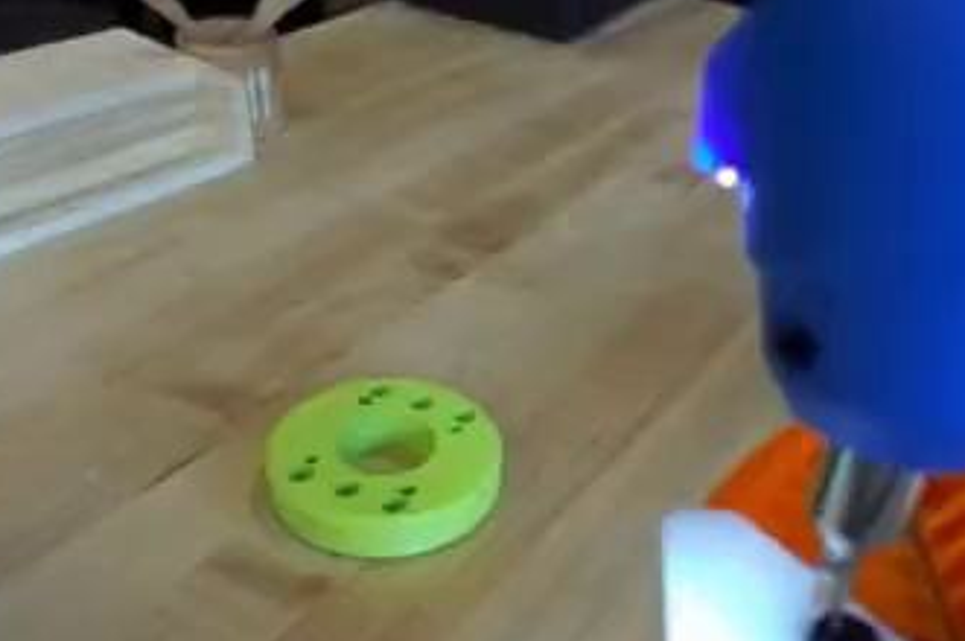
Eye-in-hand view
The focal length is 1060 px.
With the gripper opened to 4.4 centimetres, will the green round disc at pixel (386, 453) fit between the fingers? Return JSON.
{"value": false}
